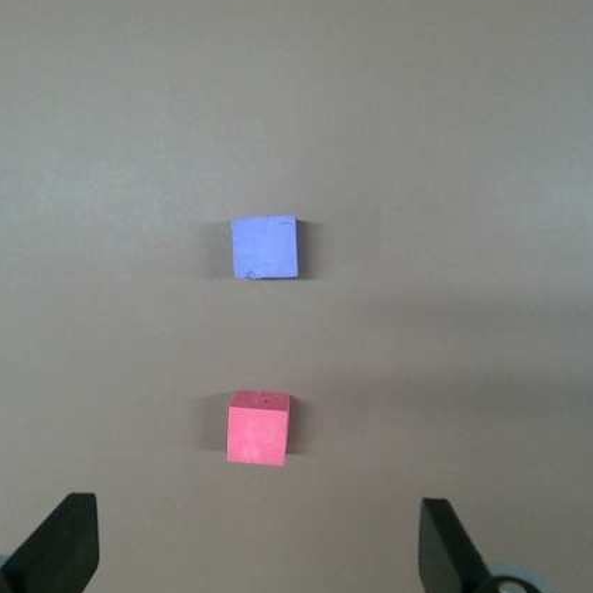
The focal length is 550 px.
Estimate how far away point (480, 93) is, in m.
0.556
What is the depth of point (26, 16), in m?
0.560
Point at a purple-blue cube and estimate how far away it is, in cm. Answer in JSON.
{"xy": [264, 247], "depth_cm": 53.0}
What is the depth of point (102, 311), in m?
0.603
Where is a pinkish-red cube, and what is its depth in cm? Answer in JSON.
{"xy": [259, 432], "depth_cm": 55.6}
